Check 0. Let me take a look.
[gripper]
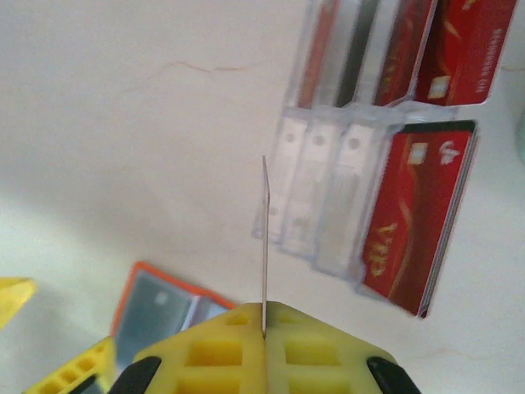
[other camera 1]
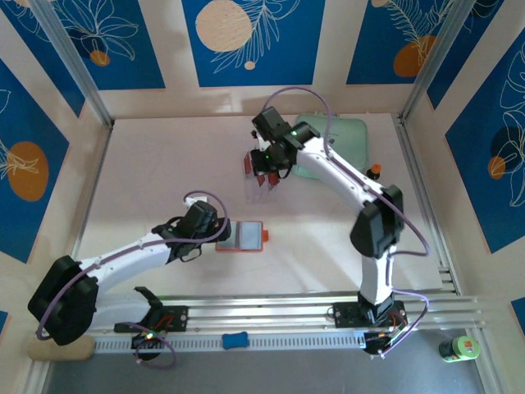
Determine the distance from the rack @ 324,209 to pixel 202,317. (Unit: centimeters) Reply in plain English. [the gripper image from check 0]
Measured point to point, the rack @ 324,209 and pixel 202,317 are 13.8 centimeters apart.
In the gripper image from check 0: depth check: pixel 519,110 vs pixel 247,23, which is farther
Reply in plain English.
Of the pair pixel 519,110 and pixel 247,23, the one farther out is pixel 247,23.
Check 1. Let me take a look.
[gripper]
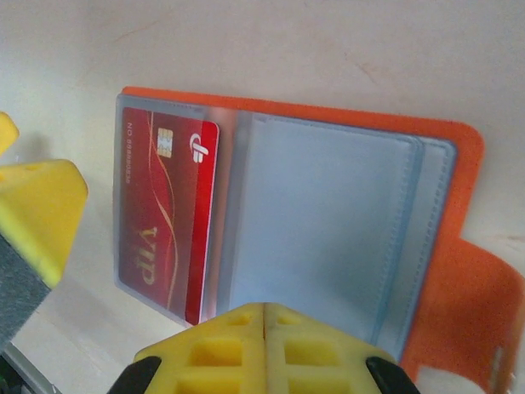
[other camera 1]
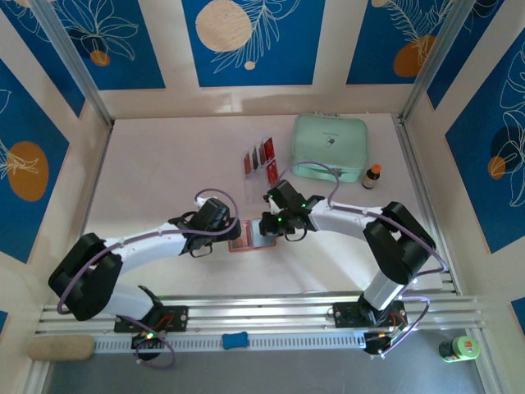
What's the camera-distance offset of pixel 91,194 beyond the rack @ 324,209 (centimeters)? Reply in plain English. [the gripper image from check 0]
Compared with the rack @ 324,209, pixel 91,194 is farther from the lens by 4.7 centimeters.
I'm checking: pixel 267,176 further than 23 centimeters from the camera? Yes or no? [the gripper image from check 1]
No.
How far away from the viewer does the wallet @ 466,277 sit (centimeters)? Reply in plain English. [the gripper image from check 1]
The distance between the lens and the wallet @ 466,277 is 9.8 centimeters.
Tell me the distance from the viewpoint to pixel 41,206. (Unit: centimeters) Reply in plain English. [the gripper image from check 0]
Relative to the camera, pixel 41,206 sits at a depth of 32.8 centimeters.
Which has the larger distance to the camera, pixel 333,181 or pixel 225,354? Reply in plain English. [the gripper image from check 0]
Looking at pixel 333,181 and pixel 225,354, the one further back is pixel 333,181.
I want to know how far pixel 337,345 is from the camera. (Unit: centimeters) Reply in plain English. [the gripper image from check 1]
Measured from the camera, pixel 337,345 is 6.8 centimeters away.
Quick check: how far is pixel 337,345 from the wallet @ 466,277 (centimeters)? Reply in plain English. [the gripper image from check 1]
The 3D distance between pixel 337,345 and the wallet @ 466,277 comes to 5.3 centimeters.
